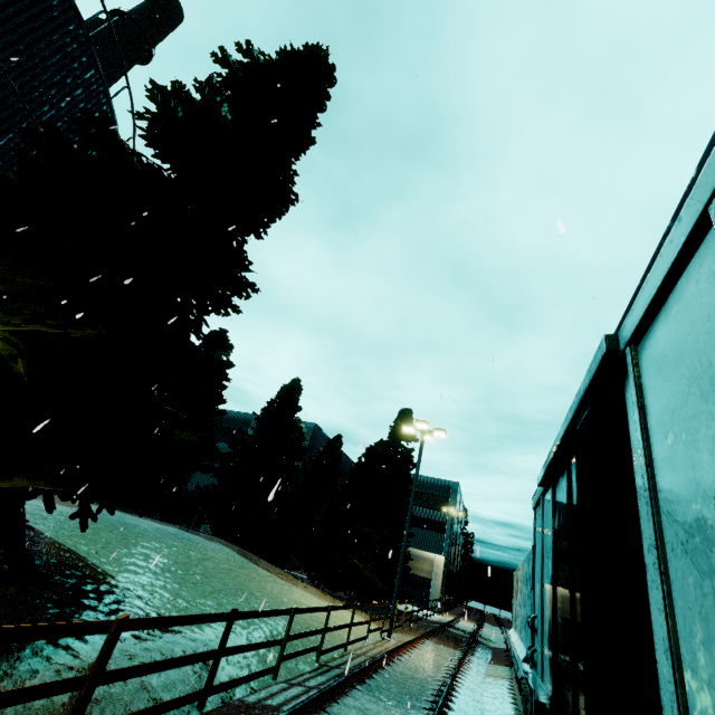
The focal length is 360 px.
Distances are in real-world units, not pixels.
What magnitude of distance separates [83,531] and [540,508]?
28.5 ft

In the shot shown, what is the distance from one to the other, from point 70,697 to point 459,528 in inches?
2534

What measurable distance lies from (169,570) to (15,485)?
27.9 ft

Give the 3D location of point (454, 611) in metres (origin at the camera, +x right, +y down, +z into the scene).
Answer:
(12.63, 33.21, 46.72)

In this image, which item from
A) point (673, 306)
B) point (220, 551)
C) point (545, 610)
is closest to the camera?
point (673, 306)

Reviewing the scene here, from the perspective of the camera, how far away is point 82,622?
4.13m

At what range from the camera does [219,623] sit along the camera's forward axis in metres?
8.70

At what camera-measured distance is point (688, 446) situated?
1.96 metres

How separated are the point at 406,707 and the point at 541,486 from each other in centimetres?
638

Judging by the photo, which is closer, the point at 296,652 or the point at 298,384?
the point at 296,652

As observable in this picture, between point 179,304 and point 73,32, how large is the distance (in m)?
8.43

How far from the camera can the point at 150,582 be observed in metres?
9.51

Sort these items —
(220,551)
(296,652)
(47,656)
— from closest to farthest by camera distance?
(47,656) < (296,652) < (220,551)

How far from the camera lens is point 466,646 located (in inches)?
776

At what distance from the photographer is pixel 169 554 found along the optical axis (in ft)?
43.5

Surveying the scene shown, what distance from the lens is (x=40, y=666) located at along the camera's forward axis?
184 inches

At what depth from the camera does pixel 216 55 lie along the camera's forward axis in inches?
393

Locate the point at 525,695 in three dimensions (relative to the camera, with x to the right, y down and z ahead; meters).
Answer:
(4.21, 8.46, 8.95)

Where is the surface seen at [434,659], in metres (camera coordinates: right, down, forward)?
(3.05, 12.05, 14.26)

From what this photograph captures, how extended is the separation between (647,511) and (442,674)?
14181 millimetres

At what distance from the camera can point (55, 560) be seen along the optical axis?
8281 mm

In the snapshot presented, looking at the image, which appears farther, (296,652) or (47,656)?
(296,652)

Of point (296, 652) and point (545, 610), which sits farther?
point (296, 652)
